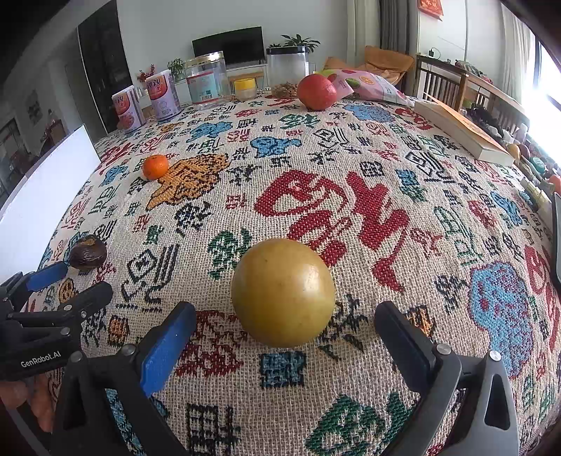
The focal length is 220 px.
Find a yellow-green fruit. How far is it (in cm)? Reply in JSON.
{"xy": [283, 288], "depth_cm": 8.0}
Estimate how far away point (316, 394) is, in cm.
8.6
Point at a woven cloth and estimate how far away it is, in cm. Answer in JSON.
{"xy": [433, 230], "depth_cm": 14.2}
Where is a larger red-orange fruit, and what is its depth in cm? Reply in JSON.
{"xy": [316, 91], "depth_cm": 27.1}
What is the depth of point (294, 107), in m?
0.323
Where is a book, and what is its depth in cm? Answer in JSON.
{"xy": [435, 113], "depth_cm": 27.9}
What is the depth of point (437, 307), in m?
0.105
